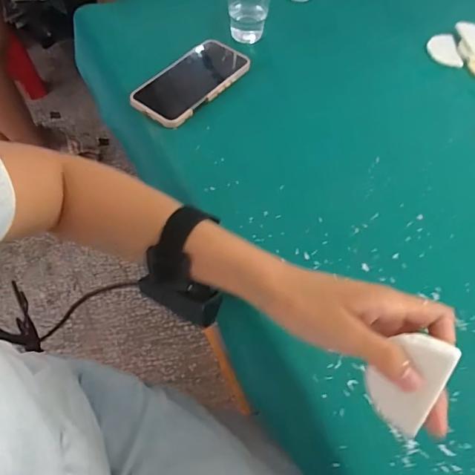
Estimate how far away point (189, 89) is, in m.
0.548
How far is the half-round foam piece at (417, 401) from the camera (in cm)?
25.4
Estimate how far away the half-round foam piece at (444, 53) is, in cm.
62.8
